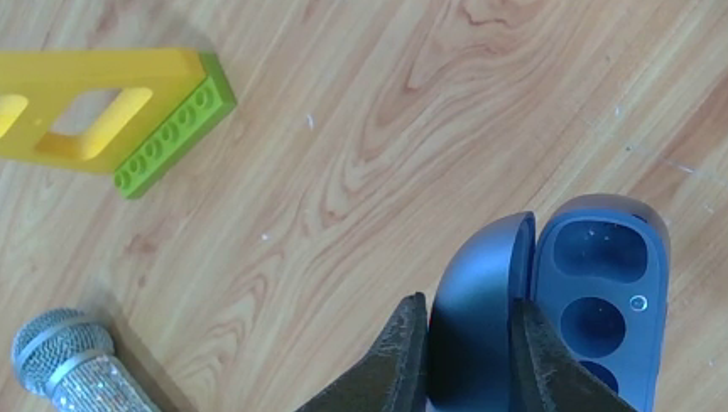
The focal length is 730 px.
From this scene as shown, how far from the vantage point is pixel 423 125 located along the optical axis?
12.34 inches

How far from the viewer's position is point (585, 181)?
267mm

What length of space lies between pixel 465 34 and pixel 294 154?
0.351 ft

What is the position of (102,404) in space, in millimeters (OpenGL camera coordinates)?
(-136, -105, -406)

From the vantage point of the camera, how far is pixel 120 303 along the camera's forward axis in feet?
1.48

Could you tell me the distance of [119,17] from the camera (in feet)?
1.45

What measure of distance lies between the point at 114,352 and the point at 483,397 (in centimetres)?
35.8

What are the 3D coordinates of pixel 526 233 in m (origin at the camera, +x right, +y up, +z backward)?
(0.030, -0.005, -0.134)

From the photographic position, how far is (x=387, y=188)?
1.070 ft

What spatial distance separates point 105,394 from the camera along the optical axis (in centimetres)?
40.9

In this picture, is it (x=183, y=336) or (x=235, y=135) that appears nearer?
(x=235, y=135)

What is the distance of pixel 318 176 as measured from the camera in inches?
13.83

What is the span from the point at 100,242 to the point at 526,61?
0.963 ft

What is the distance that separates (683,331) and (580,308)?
0.13 m

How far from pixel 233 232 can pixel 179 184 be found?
0.155 ft

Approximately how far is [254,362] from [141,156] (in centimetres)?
12.8

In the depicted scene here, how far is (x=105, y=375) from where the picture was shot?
1.364 feet

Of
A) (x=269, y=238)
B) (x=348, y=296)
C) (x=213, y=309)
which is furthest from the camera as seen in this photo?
(x=213, y=309)

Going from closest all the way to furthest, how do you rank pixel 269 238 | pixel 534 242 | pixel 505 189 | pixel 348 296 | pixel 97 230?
1. pixel 534 242
2. pixel 505 189
3. pixel 348 296
4. pixel 269 238
5. pixel 97 230

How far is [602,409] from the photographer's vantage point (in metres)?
0.09

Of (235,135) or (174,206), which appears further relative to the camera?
(174,206)

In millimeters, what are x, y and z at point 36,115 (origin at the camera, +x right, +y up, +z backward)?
(-145, 40, -355)

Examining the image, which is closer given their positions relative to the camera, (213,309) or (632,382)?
(632,382)
